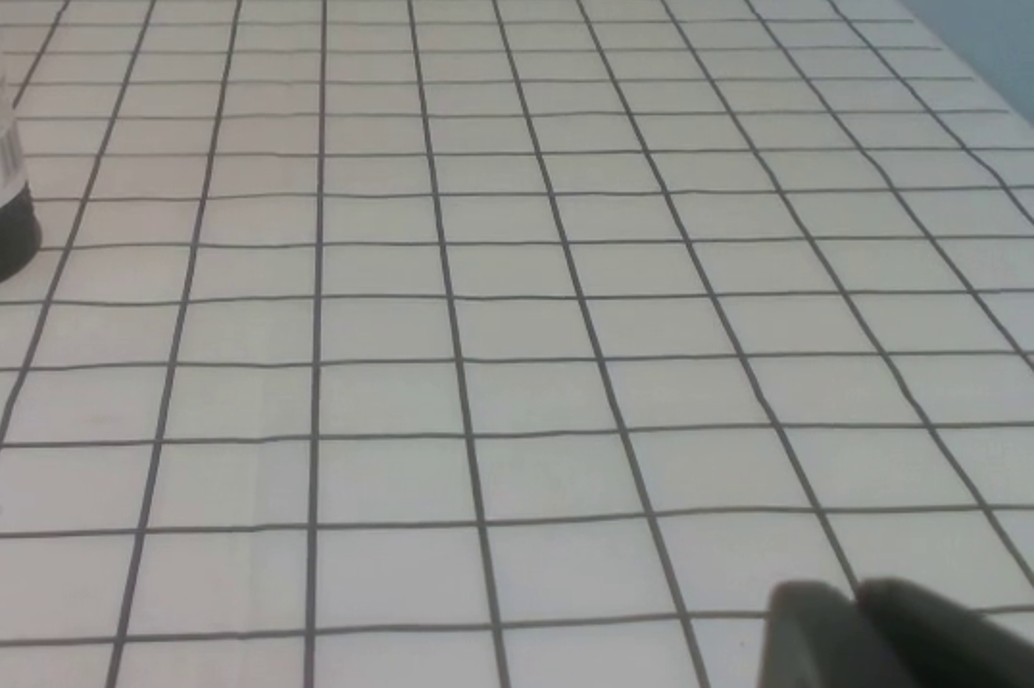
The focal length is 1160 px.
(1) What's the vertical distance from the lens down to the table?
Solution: 8.8 inches
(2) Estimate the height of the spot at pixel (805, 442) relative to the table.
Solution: 0.0 inches
